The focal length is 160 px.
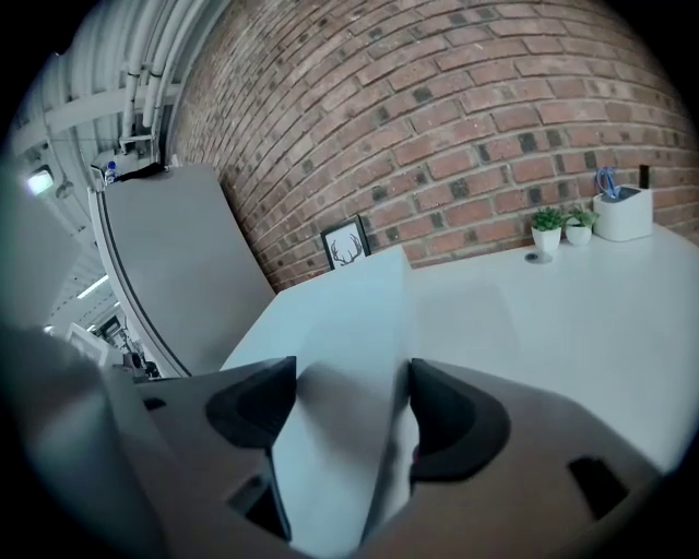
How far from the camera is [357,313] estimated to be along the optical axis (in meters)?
0.11

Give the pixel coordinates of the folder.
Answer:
(351, 326)

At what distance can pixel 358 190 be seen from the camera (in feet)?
1.40

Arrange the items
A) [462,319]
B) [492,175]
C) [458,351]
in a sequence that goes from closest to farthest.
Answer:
[458,351] < [462,319] < [492,175]

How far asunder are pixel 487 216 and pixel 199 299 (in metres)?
0.95

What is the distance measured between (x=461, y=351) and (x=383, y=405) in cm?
18.0

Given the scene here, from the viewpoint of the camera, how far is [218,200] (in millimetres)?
582

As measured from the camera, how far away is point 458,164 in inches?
11.44

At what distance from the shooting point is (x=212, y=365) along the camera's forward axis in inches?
18.92

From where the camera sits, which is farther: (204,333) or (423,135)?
(204,333)

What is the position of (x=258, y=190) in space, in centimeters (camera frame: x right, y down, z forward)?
(-39.5, -37.3, 58.6)

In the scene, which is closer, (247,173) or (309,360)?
(309,360)

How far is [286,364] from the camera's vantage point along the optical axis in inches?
3.25

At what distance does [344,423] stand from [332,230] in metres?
0.51

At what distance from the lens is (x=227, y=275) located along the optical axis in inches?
23.47

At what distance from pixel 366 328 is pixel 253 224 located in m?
0.82

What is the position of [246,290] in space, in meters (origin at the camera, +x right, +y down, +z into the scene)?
(-0.469, 0.051, 0.653)

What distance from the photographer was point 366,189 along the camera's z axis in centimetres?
41.7
